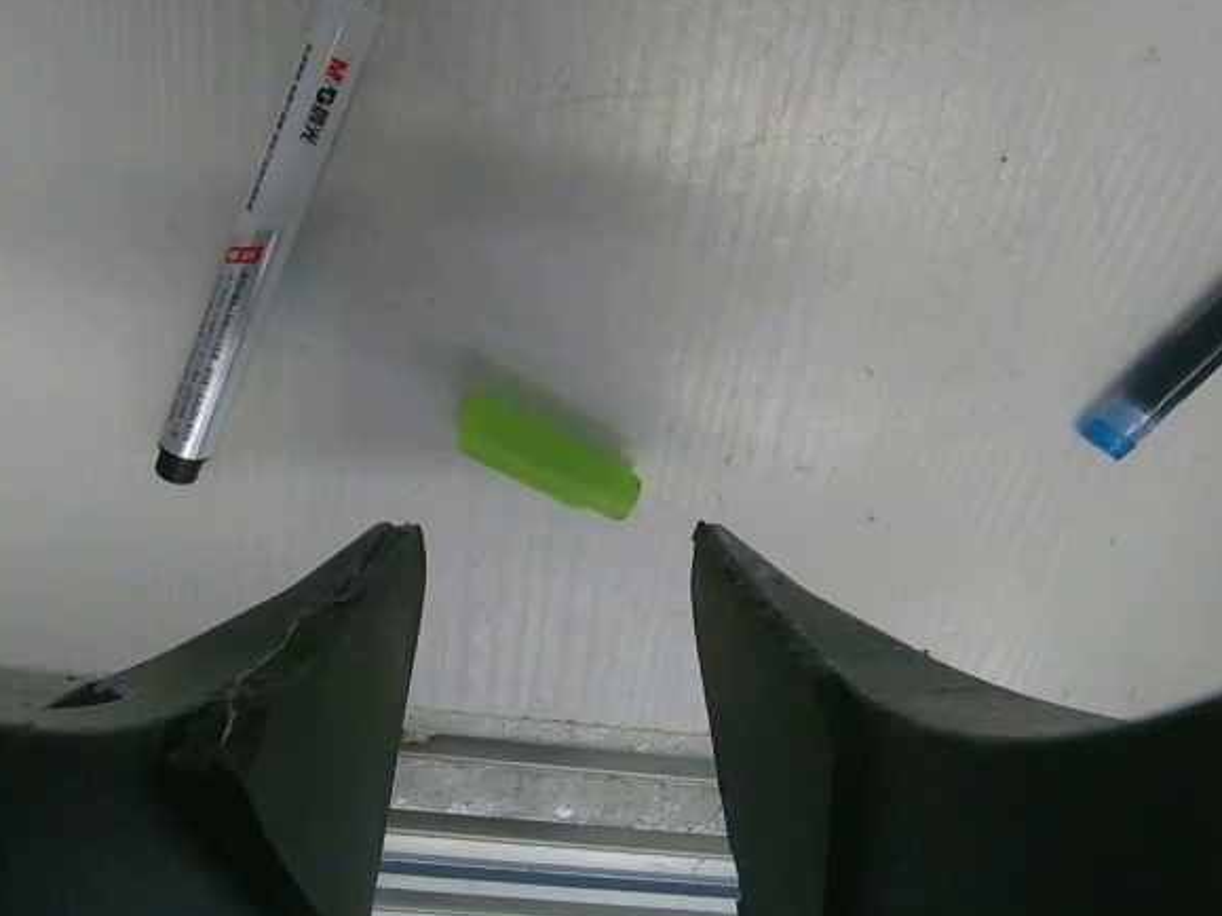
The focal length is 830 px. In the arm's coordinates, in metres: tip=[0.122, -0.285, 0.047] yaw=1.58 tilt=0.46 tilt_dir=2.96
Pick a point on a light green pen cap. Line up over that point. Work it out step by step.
Light green pen cap: at (503, 437)
Spot straight below the gripper: (544, 476)
Offset right in the picture ≈ -0.008 m
Offset up in the picture ≈ 0.008 m
Picture right, in the arm's axes = (cos(yaw), sin(yaw)) = (cos(1.58), sin(1.58)) = (-0.009, 1.000)
Picture up, in the arm's axes = (-sin(yaw), cos(yaw)) = (-1.000, -0.009)
Move = offset right * picture right + offset up * picture up = -0.008 * (-0.009, 1.000) + 0.008 * (-1.000, -0.009) = (-0.008, -0.008) m
Target = tip + move = (0.122, -0.285) + (-0.008, -0.008) = (0.114, -0.293) m
Distance to move = sqrt((-0.008)^2 + (-0.008)^2) = 0.011 m
Lined up before moving (within 0.02 m)? 0.011 < 0.02, so yes
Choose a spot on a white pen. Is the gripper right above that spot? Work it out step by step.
White pen: at (349, 15)
Spot straight below the gripper: (544, 476)
Offset right in the picture ≈ -0.032 m
Offset up in the picture ≈ 0.086 m
Picture right, in the arm's axes = (cos(yaw), sin(yaw)) = (cos(1.58), sin(1.58)) = (-0.009, 1.000)
Picture up, in the arm's axes = (-sin(yaw), cos(yaw)) = (-1.000, -0.009)
Move = offset right * picture right + offset up * picture up = -0.032 * (-0.009, 1.000) + 0.086 * (-1.000, -0.009) = (-0.086, -0.033) m
Target = tip + move = (0.122, -0.285) + (-0.086, -0.033) = (0.036, -0.318) m
Distance to move = sqrt((-0.086)^2 + (-0.033)^2) = 0.092 m
Lined up (within 0.02 m)? 0.092 >= 0.02, so no
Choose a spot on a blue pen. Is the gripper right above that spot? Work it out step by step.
Blue pen: at (1166, 378)
Spot straight below the gripper: (544, 476)
Offset right in the picture ≈ 0.130 m
Offset up in the picture ≈ 0.019 m
Picture right, in the arm's axes = (cos(yaw), sin(yaw)) = (cos(1.58), sin(1.58)) = (-0.009, 1.000)
Picture up, in the arm's axes = (-sin(yaw), cos(yaw)) = (-1.000, -0.009)
Move = offset right * picture right + offset up * picture up = 0.130 * (-0.009, 1.000) + 0.019 * (-1.000, -0.009) = (-0.020, 0.130) m
Target = tip + move = (0.122, -0.285) + (-0.020, 0.130) = (0.102, -0.155) m
Distance to move = sqrt((-0.020)^2 + 0.130^2) = 0.132 m
Lined up (within 0.02 m)? 0.132 >= 0.02, so no
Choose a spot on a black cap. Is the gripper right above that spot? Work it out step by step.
Black cap: at (176, 469)
Spot straight below the gripper: (544, 476)
Offset right in the picture ≈ -0.075 m
Offset up in the picture ≈ 0.004 m
Picture right, in the arm's axes = (cos(yaw), sin(yaw)) = (cos(1.58), sin(1.58)) = (-0.009, 1.000)
Picture up, in the arm's axes = (-sin(yaw), cos(yaw)) = (-1.000, -0.009)
Move = offset right * picture right + offset up * picture up = -0.075 * (-0.009, 1.000) + 0.004 * (-1.000, -0.009) = (-0.003, -0.075) m
Target = tip + move = (0.122, -0.285) + (-0.003, -0.075) = (0.119, -0.360) m
Distance to move = sqrt((-0.003)^2 + (-0.075)^2) = 0.075 m
Lined up (within 0.02 m)? 0.075 >= 0.02, so no
